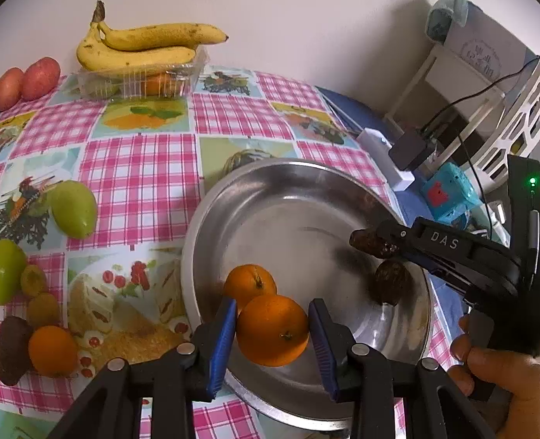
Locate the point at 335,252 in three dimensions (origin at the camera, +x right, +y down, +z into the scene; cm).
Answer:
(6.4, 3.2, 22.6)

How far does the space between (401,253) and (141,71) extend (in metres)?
0.361

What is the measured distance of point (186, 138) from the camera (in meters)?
0.234

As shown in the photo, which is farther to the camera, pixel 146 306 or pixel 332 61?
pixel 332 61

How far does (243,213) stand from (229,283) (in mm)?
71

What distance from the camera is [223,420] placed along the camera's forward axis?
0.114 meters

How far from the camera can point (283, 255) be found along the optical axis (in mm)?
204

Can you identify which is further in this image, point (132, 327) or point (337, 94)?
point (337, 94)

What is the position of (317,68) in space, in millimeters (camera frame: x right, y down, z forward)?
(103, -337, 446)

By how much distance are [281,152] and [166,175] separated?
13.3 centimetres

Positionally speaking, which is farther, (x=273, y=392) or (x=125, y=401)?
(x=273, y=392)

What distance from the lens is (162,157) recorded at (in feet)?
0.697

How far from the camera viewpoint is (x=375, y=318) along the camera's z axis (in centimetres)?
19.9

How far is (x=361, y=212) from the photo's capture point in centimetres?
25.3

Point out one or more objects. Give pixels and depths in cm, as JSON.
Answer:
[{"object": "dark brown fruit", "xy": [392, 282], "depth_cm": 19.8}, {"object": "round steel plate", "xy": [293, 216], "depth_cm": 23.0}]

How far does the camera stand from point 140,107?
0.250m

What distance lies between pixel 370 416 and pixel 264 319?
6.9cm

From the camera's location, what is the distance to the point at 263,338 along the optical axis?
0.100m
